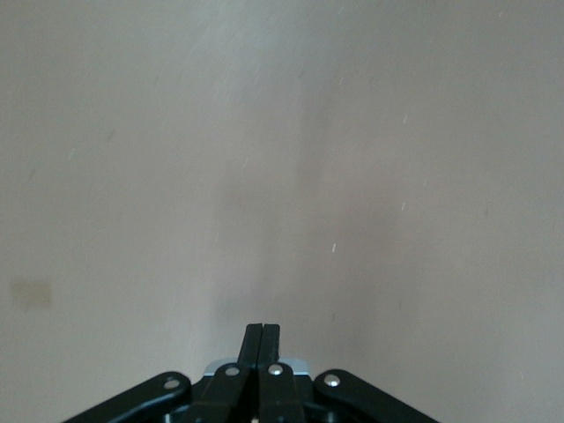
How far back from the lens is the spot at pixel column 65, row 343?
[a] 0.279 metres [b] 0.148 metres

a

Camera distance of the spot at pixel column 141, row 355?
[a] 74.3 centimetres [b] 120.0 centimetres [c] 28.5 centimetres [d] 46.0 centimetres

c

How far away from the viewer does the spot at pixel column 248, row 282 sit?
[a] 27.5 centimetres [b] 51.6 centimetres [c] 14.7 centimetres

a

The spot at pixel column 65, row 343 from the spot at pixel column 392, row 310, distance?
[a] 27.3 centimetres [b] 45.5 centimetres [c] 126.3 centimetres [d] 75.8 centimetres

a

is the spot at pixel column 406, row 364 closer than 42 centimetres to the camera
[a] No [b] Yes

b

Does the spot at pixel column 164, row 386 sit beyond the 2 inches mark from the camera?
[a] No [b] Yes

b

